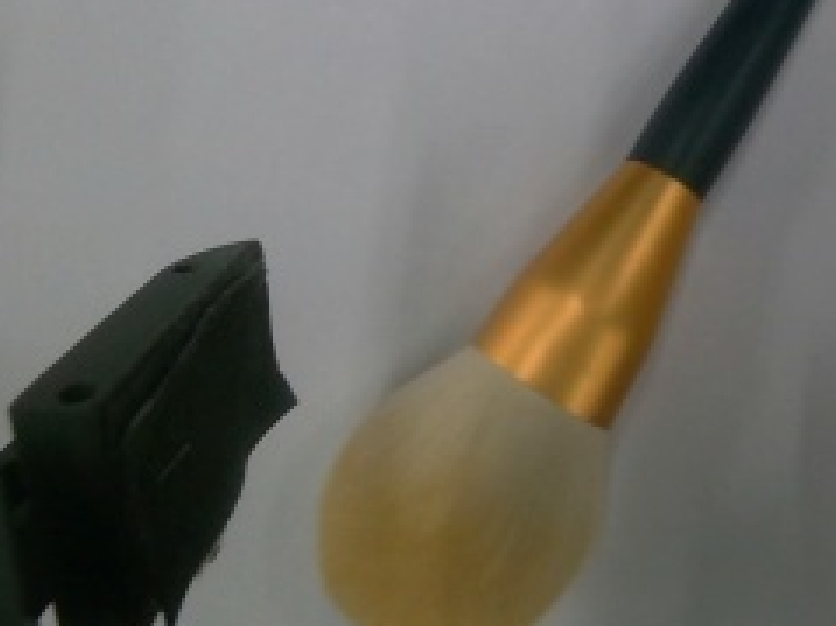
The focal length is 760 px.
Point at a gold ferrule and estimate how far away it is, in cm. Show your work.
Position in the image: (568, 333)
Edges: (540, 389), (650, 170)
Apparent span = √((650 - 540)² + (389 - 170)²) = 245 px
True span ≈ 4.3 cm
Distance = focal length · true span / apparent span = 760 · 4.3 / 245 = 13.3 cm
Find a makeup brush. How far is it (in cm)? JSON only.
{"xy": [459, 519], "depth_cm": 11.8}
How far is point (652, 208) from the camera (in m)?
0.135
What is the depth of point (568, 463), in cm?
12.6
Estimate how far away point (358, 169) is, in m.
0.154
